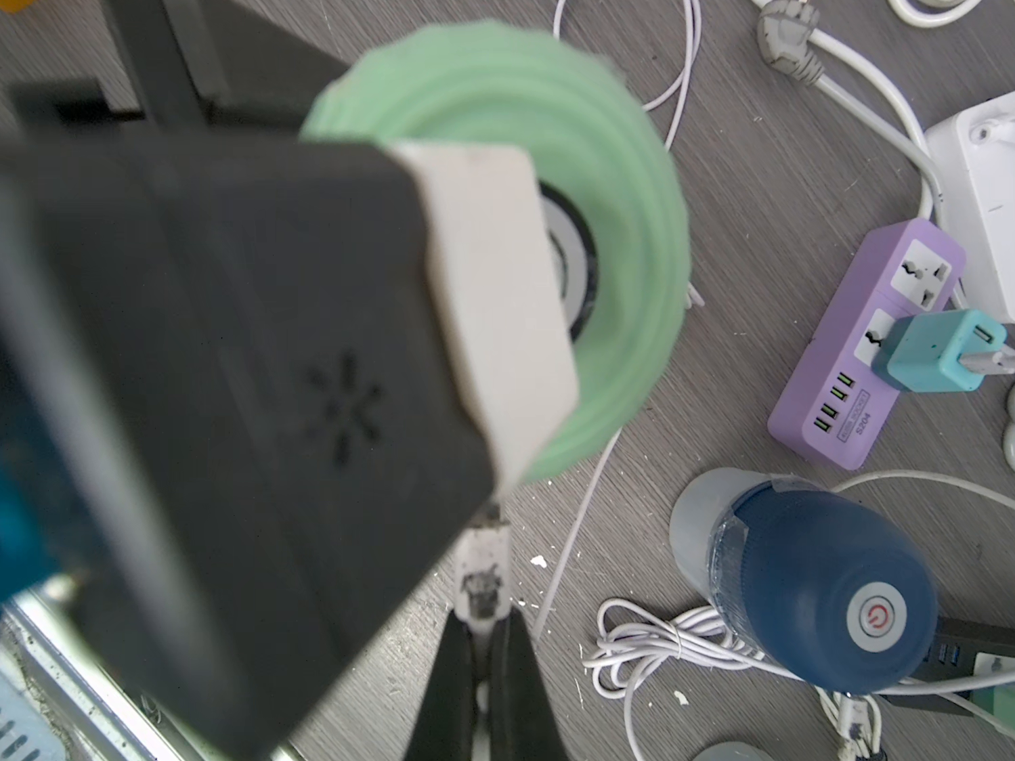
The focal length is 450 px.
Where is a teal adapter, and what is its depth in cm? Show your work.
Pixel: (923, 345)
Edge pixels: (937, 312), (941, 392)
Span in pixels = sqrt((941 - 937)^2 + (392 - 312)^2) = 80 px
Actual span ≈ 4.4 cm
Distance = focal length * actual span / span in pixels = 450 * 4.4 / 80 = 24.8 cm
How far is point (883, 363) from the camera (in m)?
0.28
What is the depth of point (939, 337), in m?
0.26
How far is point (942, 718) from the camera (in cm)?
32.9
